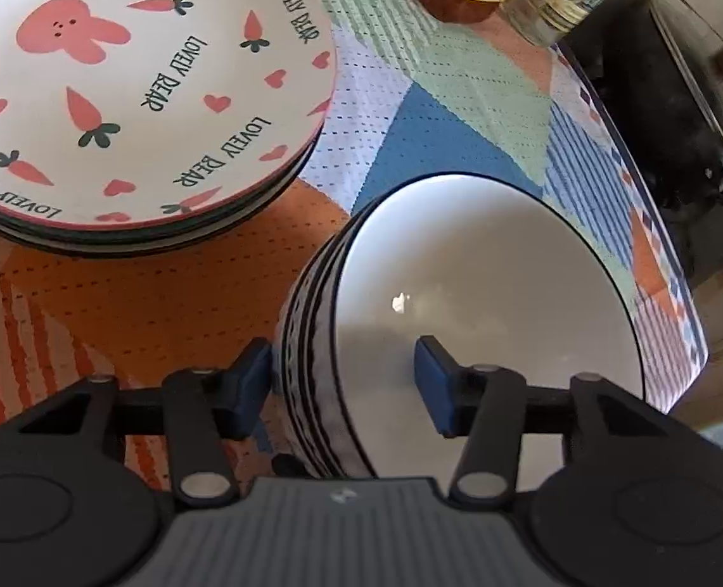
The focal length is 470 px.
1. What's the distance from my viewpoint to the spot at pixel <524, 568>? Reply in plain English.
I'd estimate 47 millimeters.
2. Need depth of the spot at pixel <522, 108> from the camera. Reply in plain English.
Roughly 346 millimeters from the viewpoint.
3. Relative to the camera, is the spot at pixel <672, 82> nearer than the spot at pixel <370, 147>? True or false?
false
